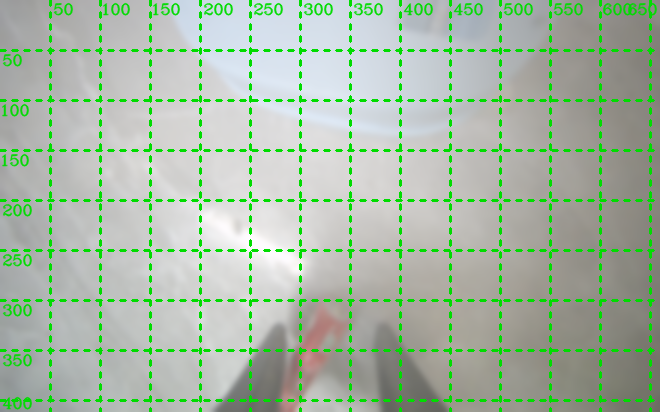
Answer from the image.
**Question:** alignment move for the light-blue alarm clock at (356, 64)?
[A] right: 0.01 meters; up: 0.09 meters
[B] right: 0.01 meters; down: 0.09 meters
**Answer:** [A] right: 0.01 meters; up: 0.09 meters

